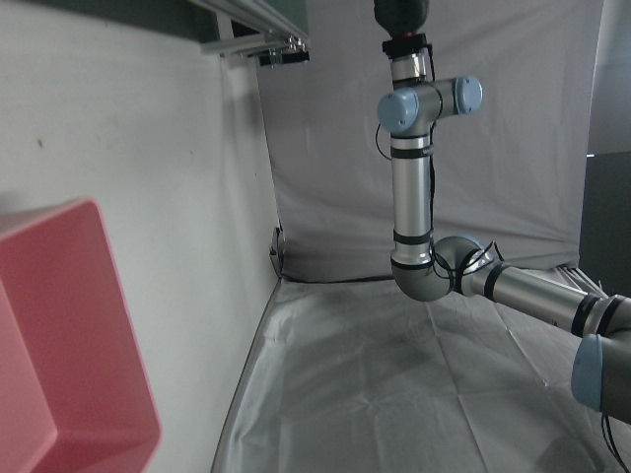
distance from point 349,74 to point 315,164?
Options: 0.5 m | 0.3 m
0.3 m
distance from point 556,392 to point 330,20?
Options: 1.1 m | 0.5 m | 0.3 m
1.1 m
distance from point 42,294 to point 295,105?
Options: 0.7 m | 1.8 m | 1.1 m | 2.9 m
1.1 m
